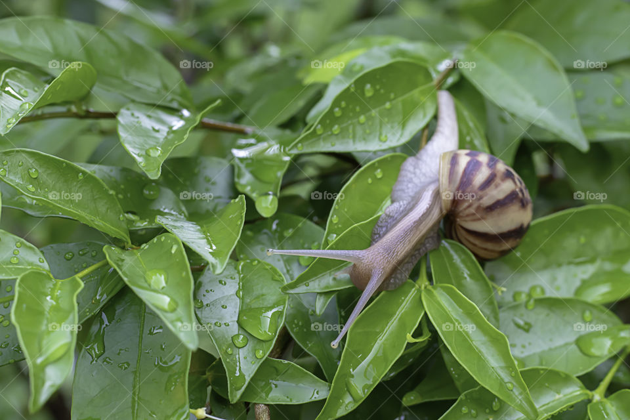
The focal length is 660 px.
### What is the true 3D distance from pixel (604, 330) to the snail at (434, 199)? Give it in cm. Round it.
approx. 5 cm

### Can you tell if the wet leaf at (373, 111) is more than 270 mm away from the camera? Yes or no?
no

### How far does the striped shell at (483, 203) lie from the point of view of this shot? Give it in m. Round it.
approx. 0.18 m

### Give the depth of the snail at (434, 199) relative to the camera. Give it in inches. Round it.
approx. 7 in

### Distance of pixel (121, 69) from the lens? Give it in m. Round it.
approx. 0.18 m

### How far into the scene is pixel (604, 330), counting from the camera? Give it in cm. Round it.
approx. 17 cm

